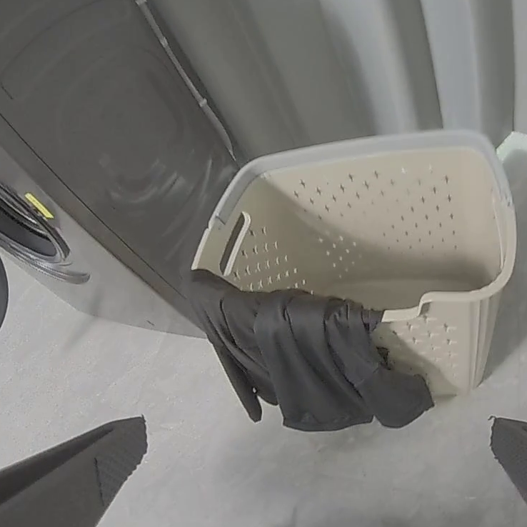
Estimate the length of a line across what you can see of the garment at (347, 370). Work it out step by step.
Physical size ≈ 30.2 cm
Endpoints: (208, 341), (429, 388)
Size in pixels = √((429 − 208)² + (388 − 341)²) = 226 px
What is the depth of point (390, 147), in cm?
50.7
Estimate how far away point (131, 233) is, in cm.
61.0
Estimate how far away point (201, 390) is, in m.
0.764
